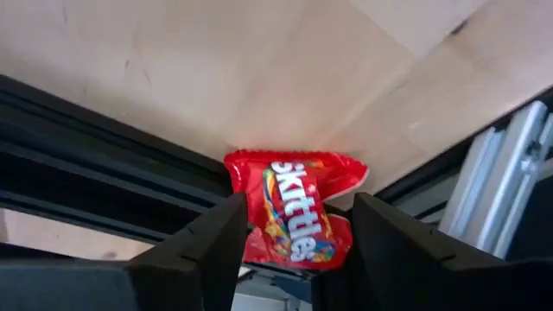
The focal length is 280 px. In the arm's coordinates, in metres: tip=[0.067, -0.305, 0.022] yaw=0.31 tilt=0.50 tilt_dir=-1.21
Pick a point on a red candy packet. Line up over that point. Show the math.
Red candy packet: pixel (297, 187)
Where the gripper would land: (298, 150)
Error right in the image ≈ -0.001 m
Error up in the image ≈ -0.007 m
Image right, in the arm's axes = (cos(yaw), sin(yaw)) = (cos(0.31), sin(0.31)) = (0.952, 0.305)
Image up, in the arm's axes = (-sin(yaw), cos(yaw)) = (-0.305, 0.952)
Move = error right × image right + error up × image up = -0.001 × (0.952, 0.305) + (-0.007) × (-0.305, 0.952) = (0.001, -0.007) m
Goal = tip + move = (0.067, -0.305) + (0.001, -0.007) = (0.068, -0.312) m
Length of the move = √(0.001² + (-0.007)²) = 0.007 m
Lined up already (within 0.02 m)? 0.007 < 0.02, so yes
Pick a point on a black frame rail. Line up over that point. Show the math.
Black frame rail: pixel (103, 137)
Where the gripper would land: (298, 150)
Error right in the image ≈ -0.080 m
Error up in the image ≈ 0.017 m
Image right, in the arm's axes = (cos(yaw), sin(yaw)) = (cos(0.31), sin(0.31)) = (0.952, 0.305)
Image up, in the arm's axes = (-sin(yaw), cos(yaw)) = (-0.305, 0.952)
Move = error right × image right + error up × image up = -0.080 × (0.952, 0.305) + 0.017 × (-0.305, 0.952) = (-0.081, -0.008) m
Goal = tip + move = (0.067, -0.305) + (-0.081, -0.008) = (-0.014, -0.313) m
Length of the move = √((-0.081)² + (-0.008)²) = 0.081 m
Lined up already (within 0.02 m)? 0.081 ≥ 0.02, so no
